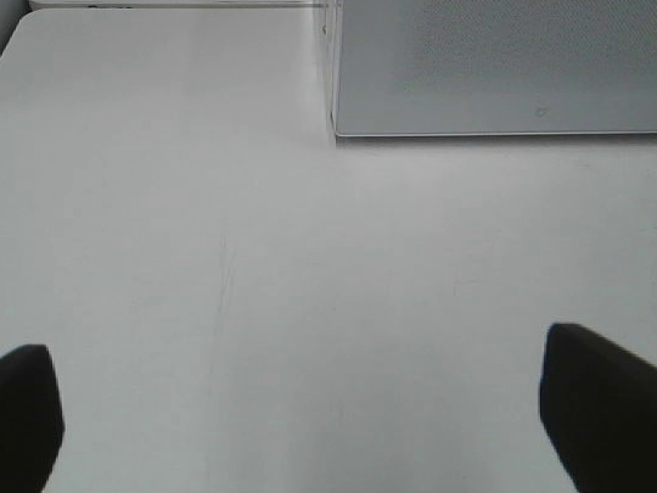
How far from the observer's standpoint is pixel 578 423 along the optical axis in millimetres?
112

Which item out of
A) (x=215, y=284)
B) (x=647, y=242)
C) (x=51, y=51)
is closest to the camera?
(x=215, y=284)

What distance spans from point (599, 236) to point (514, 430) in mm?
186

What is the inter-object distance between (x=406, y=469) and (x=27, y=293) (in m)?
0.296

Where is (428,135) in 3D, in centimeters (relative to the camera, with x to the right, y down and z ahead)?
(9.0, -10.0, 54.3)

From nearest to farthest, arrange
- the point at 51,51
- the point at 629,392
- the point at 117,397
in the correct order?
1. the point at 629,392
2. the point at 117,397
3. the point at 51,51

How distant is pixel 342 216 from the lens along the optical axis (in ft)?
1.628

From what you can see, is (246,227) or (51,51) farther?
(51,51)

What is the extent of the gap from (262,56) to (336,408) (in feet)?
1.313

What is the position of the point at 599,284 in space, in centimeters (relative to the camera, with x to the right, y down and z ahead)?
(20.0, 2.8, 45.9)

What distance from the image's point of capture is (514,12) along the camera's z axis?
1.503ft

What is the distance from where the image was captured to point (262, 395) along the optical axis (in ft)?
1.299

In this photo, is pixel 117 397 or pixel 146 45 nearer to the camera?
pixel 117 397

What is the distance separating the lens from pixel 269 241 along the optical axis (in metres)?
0.477

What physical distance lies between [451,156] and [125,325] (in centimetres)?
31.3

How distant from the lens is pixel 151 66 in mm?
622

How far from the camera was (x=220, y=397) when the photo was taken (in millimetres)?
394

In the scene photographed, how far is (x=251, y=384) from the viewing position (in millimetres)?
400

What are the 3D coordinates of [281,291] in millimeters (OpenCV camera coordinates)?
(-35, 34, 447)

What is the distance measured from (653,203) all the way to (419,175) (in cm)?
19.1

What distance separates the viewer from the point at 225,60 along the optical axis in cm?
63.0

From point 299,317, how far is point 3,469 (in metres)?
0.337

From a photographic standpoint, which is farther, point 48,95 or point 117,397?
point 48,95
